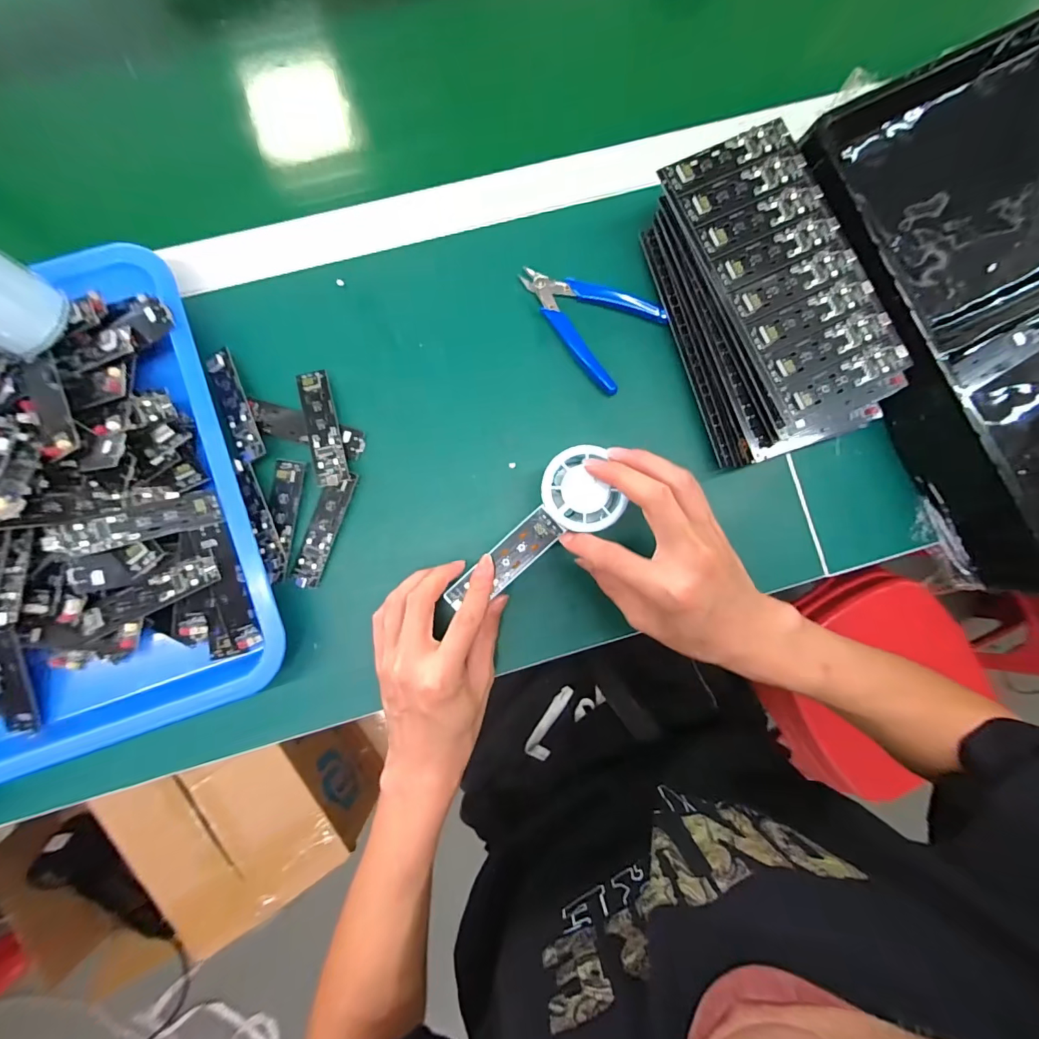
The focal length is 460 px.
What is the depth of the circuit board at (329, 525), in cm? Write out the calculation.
Edge pixels: (351, 474), (309, 588)
True size ≈ 9.1 cm
Size in the image = sqrt((351 - 309)^2 + (588 - 474)^2) = 121 px
Depth = focal length * true size / size in the image = 460 * 9.1 / 121 = 34.6 cm
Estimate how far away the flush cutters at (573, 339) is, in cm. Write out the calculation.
Edge pixels: (525, 267), (614, 395)
True size ≈ 12.4 cm
Size in the image = sqrt((614 - 525)^2 + (395 - 267)^2) = 156 px
Depth = focal length * true size / size in the image = 460 * 12.4 / 156 = 36.6 cm
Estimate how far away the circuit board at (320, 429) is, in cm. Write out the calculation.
Edge pixels: (311, 372), (335, 487)
True size ≈ 8.8 cm
Size in the image = sqrt((335 - 311)^2 + (487 - 372)^2) = 117 px
Depth = focal length * true size / size in the image = 460 * 8.8 / 117 = 34.6 cm
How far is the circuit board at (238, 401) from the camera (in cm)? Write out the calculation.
Edge pixels: (215, 353), (253, 464)
True size ≈ 8.7 cm
Size in the image = sqrt((253 - 215)^2 + (464 - 353)^2) = 117 px
Depth = focal length * true size / size in the image = 460 * 8.7 / 117 = 34.2 cm
